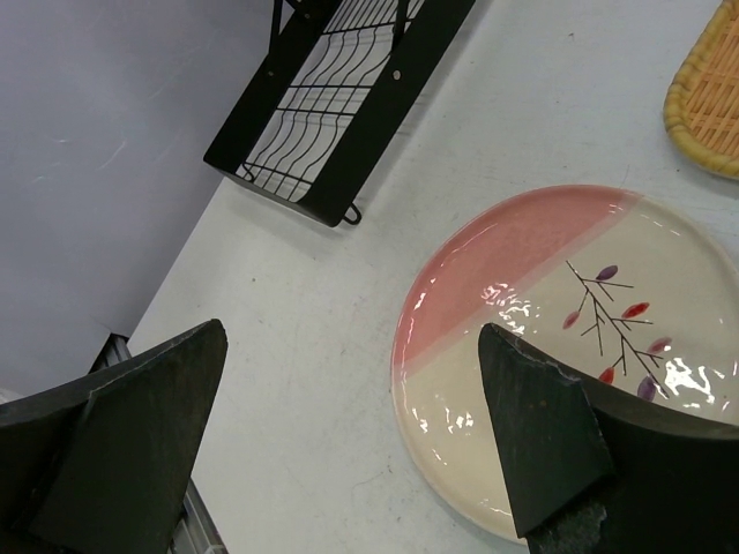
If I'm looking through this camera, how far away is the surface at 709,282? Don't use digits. Two hundred twenty-one millimetres
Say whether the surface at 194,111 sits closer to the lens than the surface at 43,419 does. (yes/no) No
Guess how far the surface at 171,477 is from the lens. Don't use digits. One hundred eleven millimetres
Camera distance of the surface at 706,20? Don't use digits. Three hundred two millimetres
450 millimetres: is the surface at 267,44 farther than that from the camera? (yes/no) Yes
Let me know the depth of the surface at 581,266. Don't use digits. Two hundred sixty-nine millimetres
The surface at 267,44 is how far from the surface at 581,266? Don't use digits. Six hundred ninety-one millimetres
